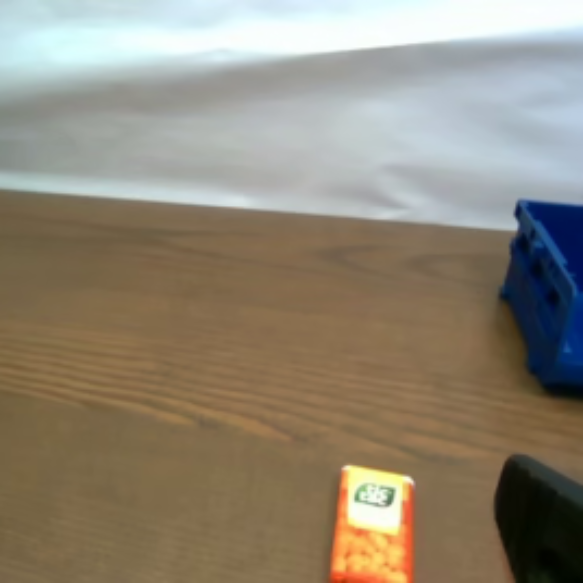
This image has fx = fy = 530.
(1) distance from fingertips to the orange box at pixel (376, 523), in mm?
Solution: 193mm
